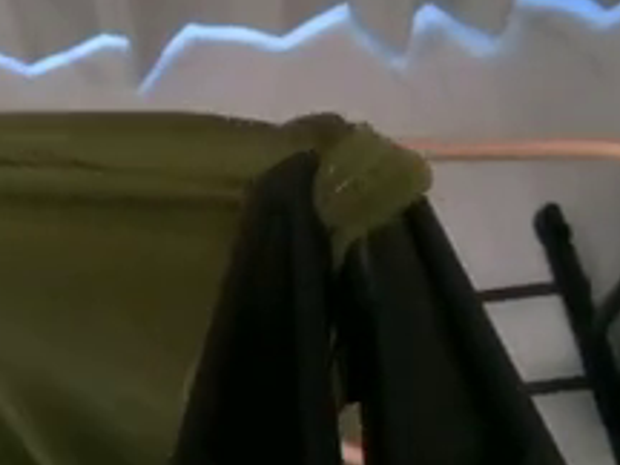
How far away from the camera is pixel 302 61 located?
5.025ft

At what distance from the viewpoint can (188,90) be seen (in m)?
1.482

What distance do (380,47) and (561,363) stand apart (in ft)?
1.940

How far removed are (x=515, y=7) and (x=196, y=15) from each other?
0.544 m

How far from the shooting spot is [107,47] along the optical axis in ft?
4.912

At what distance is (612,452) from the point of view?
4.059ft

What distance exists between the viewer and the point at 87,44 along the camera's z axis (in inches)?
58.81

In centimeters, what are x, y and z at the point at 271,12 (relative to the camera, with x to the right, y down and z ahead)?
(-6.3, -35.2, 149.3)

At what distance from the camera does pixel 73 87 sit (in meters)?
1.476

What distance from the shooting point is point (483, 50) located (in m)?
1.572

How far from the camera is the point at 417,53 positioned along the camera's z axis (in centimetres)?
156.0

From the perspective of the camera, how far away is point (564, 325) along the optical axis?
1329 millimetres

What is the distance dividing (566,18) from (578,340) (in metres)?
0.602

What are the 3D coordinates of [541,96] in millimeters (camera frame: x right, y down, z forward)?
(372, -221, 1536)

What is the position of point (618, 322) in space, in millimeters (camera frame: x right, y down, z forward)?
(409, 121, 1279)
